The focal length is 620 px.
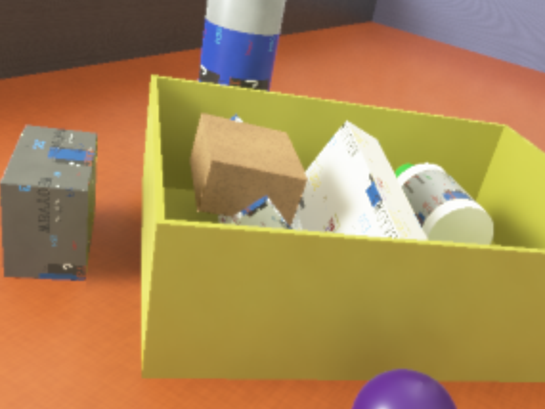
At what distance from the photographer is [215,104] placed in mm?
645

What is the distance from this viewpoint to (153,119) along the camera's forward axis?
0.516m

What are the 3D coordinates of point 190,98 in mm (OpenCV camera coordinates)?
(-81, -105, 638)

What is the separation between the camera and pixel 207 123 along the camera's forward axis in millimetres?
504

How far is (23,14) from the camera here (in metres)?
0.892

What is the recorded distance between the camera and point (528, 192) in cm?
65.5

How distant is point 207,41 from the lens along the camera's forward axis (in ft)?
2.432

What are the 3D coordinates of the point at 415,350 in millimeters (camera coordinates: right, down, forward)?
(106, 108, 447)

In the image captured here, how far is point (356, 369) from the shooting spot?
0.446 m

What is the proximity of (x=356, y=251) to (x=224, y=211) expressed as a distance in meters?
0.117

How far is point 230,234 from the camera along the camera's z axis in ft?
1.231

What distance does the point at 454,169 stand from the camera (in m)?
0.728

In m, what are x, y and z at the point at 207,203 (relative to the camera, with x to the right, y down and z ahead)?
(-0.047, 0.000, 0.462)
